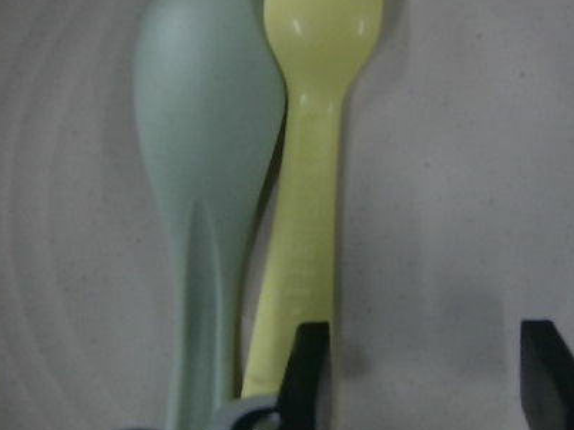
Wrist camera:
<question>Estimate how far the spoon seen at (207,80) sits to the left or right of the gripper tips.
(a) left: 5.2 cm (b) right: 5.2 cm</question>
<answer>(a) left: 5.2 cm</answer>
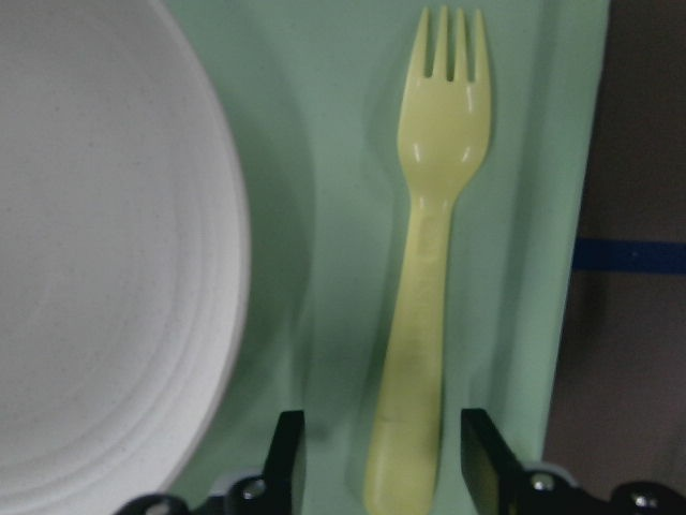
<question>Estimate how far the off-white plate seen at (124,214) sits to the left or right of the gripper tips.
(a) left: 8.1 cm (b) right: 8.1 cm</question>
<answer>(a) left: 8.1 cm</answer>
